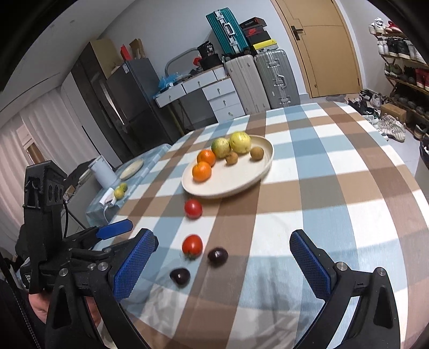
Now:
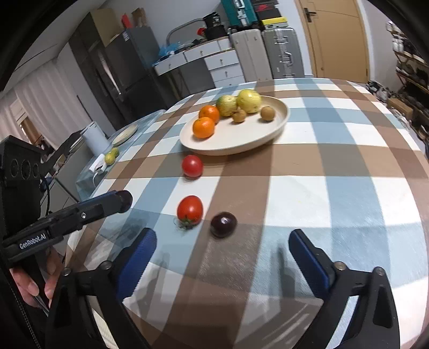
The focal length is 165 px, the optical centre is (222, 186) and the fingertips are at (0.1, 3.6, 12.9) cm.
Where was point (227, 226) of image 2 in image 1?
[220, 258]
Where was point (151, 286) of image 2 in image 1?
[163, 304]
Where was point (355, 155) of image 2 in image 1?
[333, 185]
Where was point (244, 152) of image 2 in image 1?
[235, 194]
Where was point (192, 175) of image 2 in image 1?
[193, 216]
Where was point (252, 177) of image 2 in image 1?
[241, 216]
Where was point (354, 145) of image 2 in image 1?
[333, 175]
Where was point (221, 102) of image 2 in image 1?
[216, 146]
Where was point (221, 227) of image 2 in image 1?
[214, 259]
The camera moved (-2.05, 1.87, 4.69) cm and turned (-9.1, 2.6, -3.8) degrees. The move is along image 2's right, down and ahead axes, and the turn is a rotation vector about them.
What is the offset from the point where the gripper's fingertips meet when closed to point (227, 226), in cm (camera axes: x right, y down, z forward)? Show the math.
Match in image 1: (220, 258)
Lens distortion: small
Corrected for the turn = (220, 258) rotated by (9.1, -2.6, 3.8) degrees = (209, 228)
Shift in x = 209 − 227 = -18 px
Pixels from centre = 209 − 222 = -13 px
Depth = (focal length × move right − pixels from centre × move ahead) / shift = (165 × (-2.05) − (-13) × 4.69) / (-18) = (-338.25 − (-60.97)) / (-18) = -277.28 / (-18) = 15.4 cm
Right of the camera ≈ 0.6 cm
Down from the camera ≈ 3.9 cm
From the fingertips = (right, down, depth) − fingertips = (0.6, 3.9, 15.4) − (0.1, 3.6, 12.9) = (0.5, 0.3, 2.5) cm
Would closing now pinch that exact spot? no
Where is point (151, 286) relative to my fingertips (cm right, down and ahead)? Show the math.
Match in image 1: (163, 304)
Lens distortion: too large to triangulate
Depth by eye ≈ 13.9 cm
Right of the camera ≈ -7.4 cm
Down from the camera ≈ 10.7 cm
From the fingertips = (right, down, depth) − fingertips = (-7.4, 10.7, 13.9) − (0.1, 3.6, 12.9) = (-7.5, 7.1, 1.0) cm
Would closing now pinch that exact spot? no
